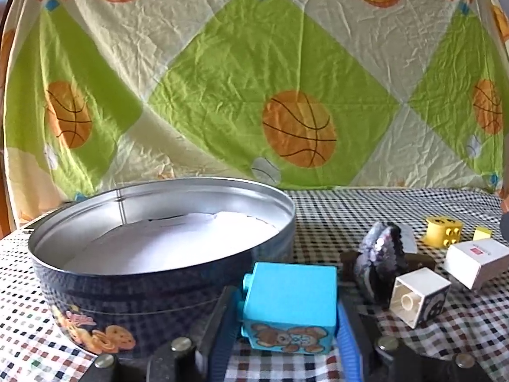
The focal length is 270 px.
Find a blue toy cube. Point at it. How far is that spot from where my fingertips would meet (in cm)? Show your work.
Where the fingertips would meet: at (284, 295), depth ≈ 13.1 cm
Blue toy cube: at (288, 306), depth ≈ 10.4 cm
Forward = object depth − fingertip depth = 10.4 − 13.1 = -2.7 cm
Right of the fingertips ≈ 0.2 cm
Down from the fingertips ≈ -0.3 cm
Distance = √(forward² + right² + down²) = √((-2.7)² + 0.2² + (-0.3)²) = 2.7 cm
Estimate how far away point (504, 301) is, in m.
0.193
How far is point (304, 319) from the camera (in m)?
0.098
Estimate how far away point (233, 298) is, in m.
0.104
